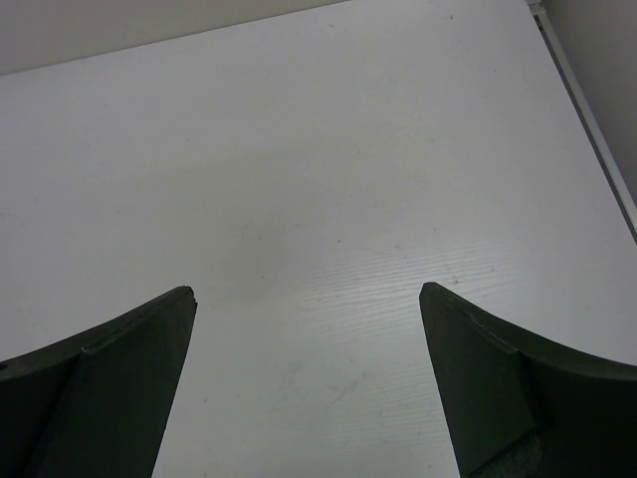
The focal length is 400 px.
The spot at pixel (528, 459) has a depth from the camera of 2.9 inches.
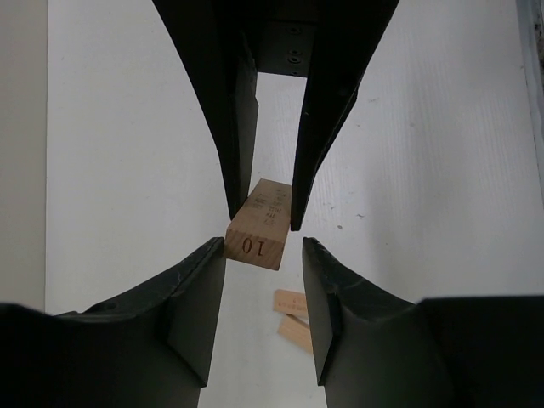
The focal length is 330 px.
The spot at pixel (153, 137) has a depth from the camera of 19.4 inches.
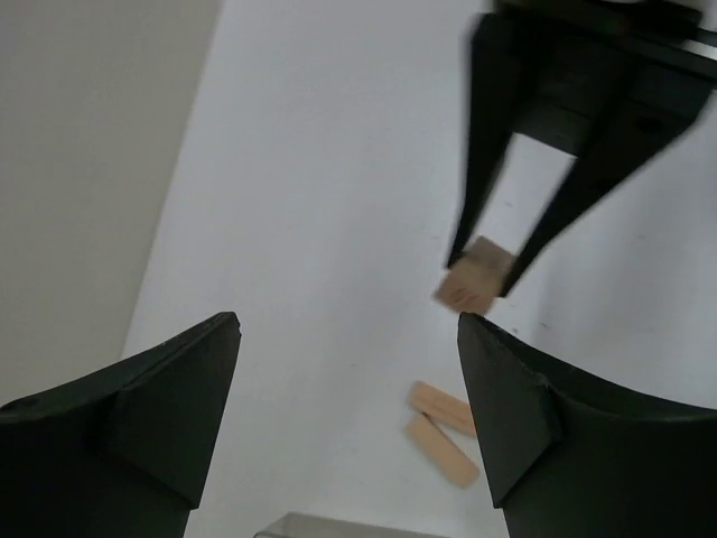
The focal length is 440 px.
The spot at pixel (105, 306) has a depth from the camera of 21.9 inches.
